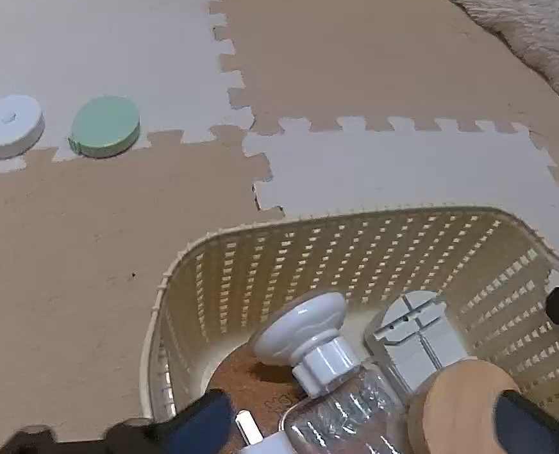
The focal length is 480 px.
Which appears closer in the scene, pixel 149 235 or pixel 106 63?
pixel 149 235

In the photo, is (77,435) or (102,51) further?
(102,51)

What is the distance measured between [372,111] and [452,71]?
0.137 meters

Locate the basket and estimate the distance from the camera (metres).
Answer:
(300, 242), 0.206 metres

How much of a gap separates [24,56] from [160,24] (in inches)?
5.10

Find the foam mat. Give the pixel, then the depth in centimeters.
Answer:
[43,267], 26.7 centimeters

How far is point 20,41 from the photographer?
377mm

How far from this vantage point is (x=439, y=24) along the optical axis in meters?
0.518

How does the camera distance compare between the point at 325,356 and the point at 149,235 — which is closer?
the point at 325,356

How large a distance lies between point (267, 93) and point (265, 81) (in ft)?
0.053

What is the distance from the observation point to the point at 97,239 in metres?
0.284

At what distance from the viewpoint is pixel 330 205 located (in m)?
0.328

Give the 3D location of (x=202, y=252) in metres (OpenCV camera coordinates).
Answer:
(-0.030, 0.010, 0.185)

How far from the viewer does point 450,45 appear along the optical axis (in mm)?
493

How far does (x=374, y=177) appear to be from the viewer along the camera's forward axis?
35.1 centimetres

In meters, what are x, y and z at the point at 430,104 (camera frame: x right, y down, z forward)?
(0.135, -0.115, 0.416)

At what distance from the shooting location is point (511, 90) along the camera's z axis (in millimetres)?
470

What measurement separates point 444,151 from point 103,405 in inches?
12.64

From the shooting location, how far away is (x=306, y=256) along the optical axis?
215 millimetres
